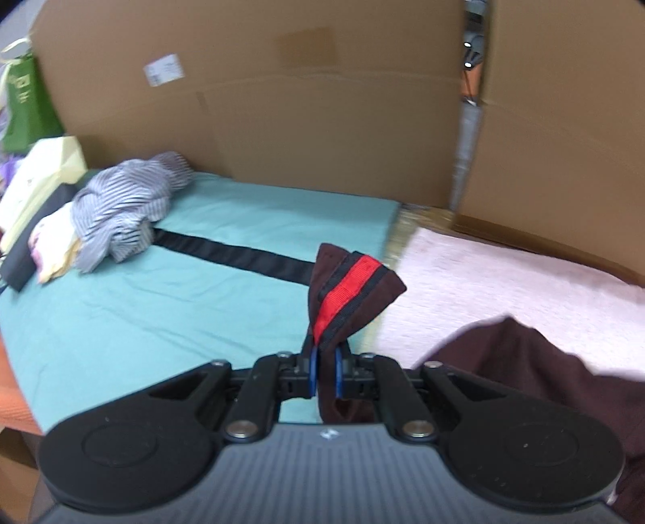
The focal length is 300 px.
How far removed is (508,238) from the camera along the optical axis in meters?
0.316

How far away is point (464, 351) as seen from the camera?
0.743 ft

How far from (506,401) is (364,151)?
336mm

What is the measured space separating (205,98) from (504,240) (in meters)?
0.434

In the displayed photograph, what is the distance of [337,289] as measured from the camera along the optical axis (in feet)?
0.432

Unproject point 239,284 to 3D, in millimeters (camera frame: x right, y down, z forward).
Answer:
(-99, 13, 325)

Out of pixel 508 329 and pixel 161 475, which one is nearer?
pixel 161 475

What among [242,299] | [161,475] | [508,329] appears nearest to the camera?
[161,475]

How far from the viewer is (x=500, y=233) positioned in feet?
1.044

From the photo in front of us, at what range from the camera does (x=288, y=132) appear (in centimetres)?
35.9

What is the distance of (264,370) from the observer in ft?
0.296

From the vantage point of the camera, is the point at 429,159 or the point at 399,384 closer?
the point at 399,384

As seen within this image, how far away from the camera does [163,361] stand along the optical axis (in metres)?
0.271

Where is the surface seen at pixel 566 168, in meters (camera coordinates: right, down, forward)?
(0.230, -0.101, 0.210)

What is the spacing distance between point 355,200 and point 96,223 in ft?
1.267

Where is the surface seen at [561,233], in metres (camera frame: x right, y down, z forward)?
(0.271, -0.045, 0.271)

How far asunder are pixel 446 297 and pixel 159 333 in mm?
310

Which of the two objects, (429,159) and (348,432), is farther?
(429,159)

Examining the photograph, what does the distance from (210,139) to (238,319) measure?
287mm

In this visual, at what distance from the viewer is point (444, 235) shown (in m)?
0.338

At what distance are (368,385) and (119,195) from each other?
45.2cm

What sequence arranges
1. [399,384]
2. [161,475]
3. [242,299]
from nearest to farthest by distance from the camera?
[161,475]
[399,384]
[242,299]

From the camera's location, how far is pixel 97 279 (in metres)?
0.352
